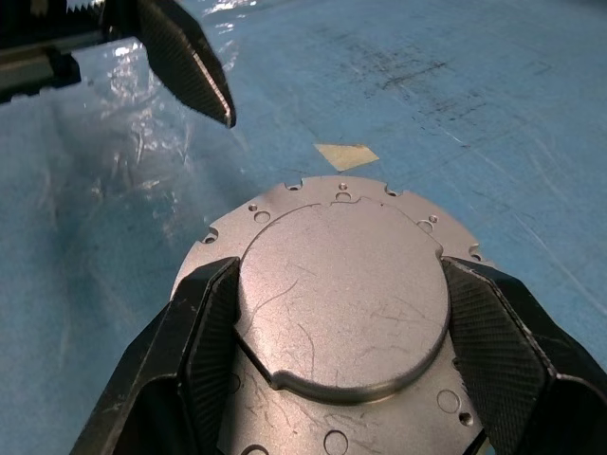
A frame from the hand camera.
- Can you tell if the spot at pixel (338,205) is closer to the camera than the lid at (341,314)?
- No.
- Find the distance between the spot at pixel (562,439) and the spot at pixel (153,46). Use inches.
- About 6.1 inches.
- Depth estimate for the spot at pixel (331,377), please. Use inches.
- About 3.1 inches.
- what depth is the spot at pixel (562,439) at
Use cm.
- About 6.2 centimetres.
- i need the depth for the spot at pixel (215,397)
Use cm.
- About 7.7 centimetres.
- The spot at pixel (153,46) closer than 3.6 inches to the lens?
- No.
